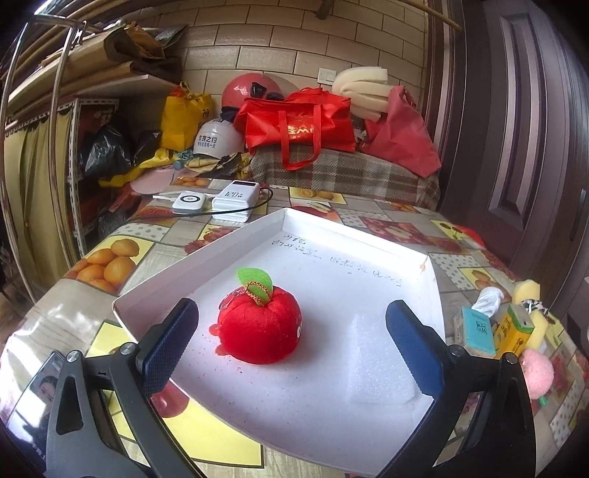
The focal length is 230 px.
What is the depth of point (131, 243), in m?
0.27
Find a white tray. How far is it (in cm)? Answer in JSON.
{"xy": [155, 294], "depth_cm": 17.1}
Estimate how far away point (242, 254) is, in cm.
29.4
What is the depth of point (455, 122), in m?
0.66
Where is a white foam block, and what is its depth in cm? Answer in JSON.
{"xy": [379, 364], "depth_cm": 16.9}
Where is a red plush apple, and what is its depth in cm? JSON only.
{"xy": [260, 329], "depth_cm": 14.4}
